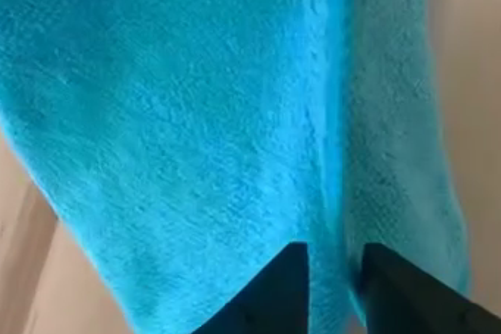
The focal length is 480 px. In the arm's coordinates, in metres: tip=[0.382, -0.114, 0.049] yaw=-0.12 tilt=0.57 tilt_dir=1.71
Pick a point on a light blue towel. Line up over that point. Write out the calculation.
Light blue towel: pixel (196, 44)
Where the gripper would land: (346, 267)
Error right in the image ~ -0.044 m
Error up in the image ~ 0.067 m
Image right, in the arm's axes = (cos(yaw), sin(yaw)) = (cos(-0.12), sin(-0.12)) = (0.993, -0.120)
Image up, in the arm's axes = (-sin(yaw), cos(yaw)) = (0.120, 0.993)
Move = error right * image right + error up * image up = -0.044 * (0.993, -0.120) + 0.067 * (0.120, 0.993) = (-0.036, 0.072) m
New position = tip + move = (0.382, -0.114) + (-0.036, 0.072) = (0.346, -0.042) m
Distance to move = sqrt((-0.036)**2 + 0.072**2) = 0.080 m
Lined up already (within 0.02 m)? 0.080 >= 0.02, so no
